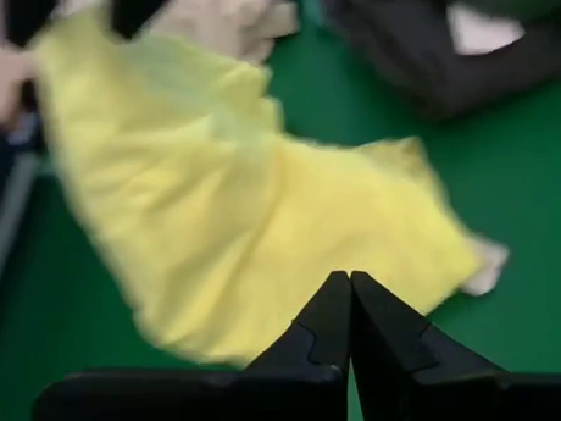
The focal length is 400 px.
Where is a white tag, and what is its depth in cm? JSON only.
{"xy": [483, 32], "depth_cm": 24.6}
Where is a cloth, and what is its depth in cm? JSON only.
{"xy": [228, 209], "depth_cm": 22.2}
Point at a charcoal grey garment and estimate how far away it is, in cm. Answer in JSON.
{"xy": [393, 29], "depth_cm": 27.7}
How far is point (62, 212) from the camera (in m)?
0.43
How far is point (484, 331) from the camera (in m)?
0.22
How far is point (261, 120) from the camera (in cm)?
27.7
